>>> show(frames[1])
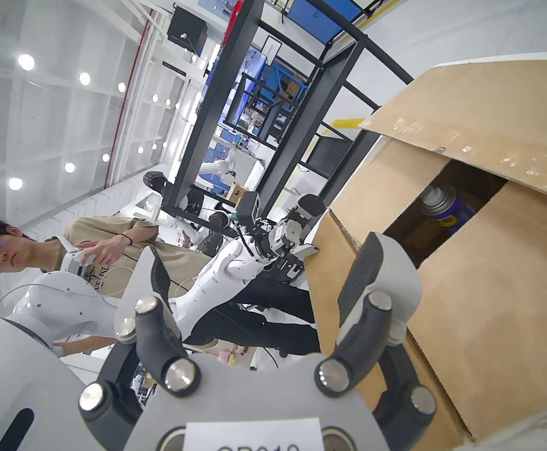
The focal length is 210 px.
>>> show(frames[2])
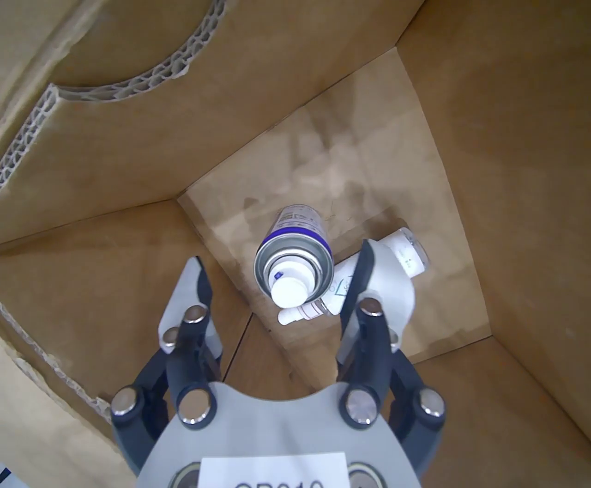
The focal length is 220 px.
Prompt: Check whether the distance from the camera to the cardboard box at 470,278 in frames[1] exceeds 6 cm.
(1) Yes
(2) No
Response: 1

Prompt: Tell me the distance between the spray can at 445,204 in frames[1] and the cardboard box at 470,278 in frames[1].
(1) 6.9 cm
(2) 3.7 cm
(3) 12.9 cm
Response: 3

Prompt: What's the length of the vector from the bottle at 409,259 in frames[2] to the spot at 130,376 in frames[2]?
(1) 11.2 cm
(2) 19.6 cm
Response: 2

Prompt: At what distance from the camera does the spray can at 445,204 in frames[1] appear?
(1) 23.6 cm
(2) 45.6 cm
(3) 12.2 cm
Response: 1

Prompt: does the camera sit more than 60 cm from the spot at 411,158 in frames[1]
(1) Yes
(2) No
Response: 2

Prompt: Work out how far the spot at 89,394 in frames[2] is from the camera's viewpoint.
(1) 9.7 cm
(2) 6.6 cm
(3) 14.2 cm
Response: 1

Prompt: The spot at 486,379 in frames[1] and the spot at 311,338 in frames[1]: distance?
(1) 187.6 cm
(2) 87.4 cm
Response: 2

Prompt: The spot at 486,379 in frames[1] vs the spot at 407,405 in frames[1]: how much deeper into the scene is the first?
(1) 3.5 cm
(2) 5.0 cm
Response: 2

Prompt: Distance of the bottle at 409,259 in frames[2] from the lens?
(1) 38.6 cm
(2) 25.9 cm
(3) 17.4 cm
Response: 3

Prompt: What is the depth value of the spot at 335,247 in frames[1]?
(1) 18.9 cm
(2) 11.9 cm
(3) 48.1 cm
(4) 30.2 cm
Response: 4

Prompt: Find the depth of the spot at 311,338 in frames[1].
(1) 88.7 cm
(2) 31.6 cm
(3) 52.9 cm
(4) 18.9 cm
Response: 1

